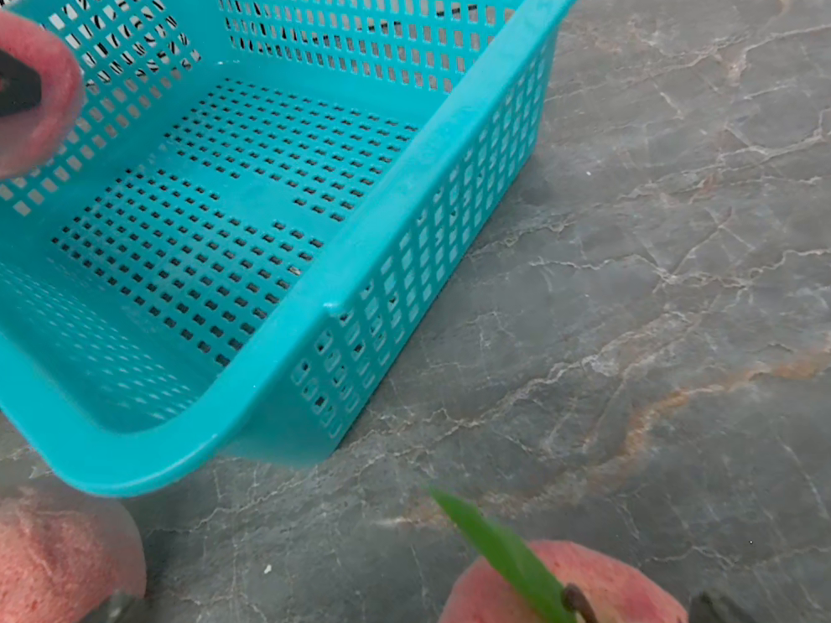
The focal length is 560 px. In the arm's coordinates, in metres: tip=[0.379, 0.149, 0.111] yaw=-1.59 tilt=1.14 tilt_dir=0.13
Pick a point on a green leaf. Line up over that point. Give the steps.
Green leaf: pixel (498, 544)
Going straight down, the gripper lands at: (481, 597)
Offset right in the image ≈ 0.007 m
Offset up in the image ≈ 0.007 m
Image right, in the arm's axes = (cos(yaw), sin(yaw)) = (cos(-1.59), sin(-1.59)) = (-0.019, -1.000)
Image up, in the arm's axes = (-sin(yaw), cos(yaw)) = (1.000, -0.019)
Move = offset right × image right + offset up × image up = 0.007 × (-0.019, -1.000) + 0.007 × (1.000, -0.019) = (0.007, -0.007) m
New position = tip + move = (0.379, 0.149) + (0.007, -0.007) = (0.386, 0.142) m
Length of the move = √(0.007² + (-0.007)²) = 0.010 m
Lined up already (within 0.02 m)? 0.010 < 0.02, so yes
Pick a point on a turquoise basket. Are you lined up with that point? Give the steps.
Turquoise basket: pixel (179, 296)
Going straight down, the gripper lands at: (481, 597)
Offset right in the image ≈ -0.171 m
Offset up in the image ≈ 0.143 m
Image right, in the arm's axes = (cos(yaw), sin(yaw)) = (cos(-1.59), sin(-1.59)) = (-0.019, -1.000)
Image up, in the arm's axes = (-sin(yaw), cos(yaw)) = (1.000, -0.019)
Move = offset right × image right + offset up × image up = -0.171 × (-0.019, -1.000) + 0.143 × (1.000, -0.019) = (0.146, 0.168) m
New position = tip + move = (0.379, 0.149) + (0.146, 0.168) = (0.525, 0.317) m
Length of the move = √(0.146² + 0.168²) = 0.223 m
Lined up (within 0.02 m)? 0.223 ≥ 0.02, so no
